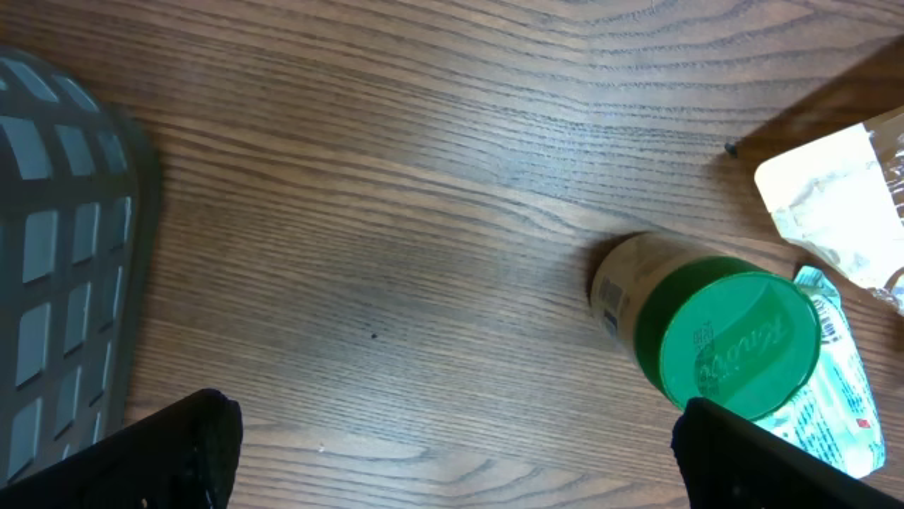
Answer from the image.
1. Is the tool tip left of the teal packet located at (827, 419)? True or false?
true
2. To center the gripper on the green-lid jar located at (714, 323), go left or right?
right
3. Left or right: which way must the jaws travel to line up with the grey basket located at (76, 153)?
left
4. Tell me the along-axis distance from the gripper's tips to the green-lid jar located at (714, 323).
77 mm
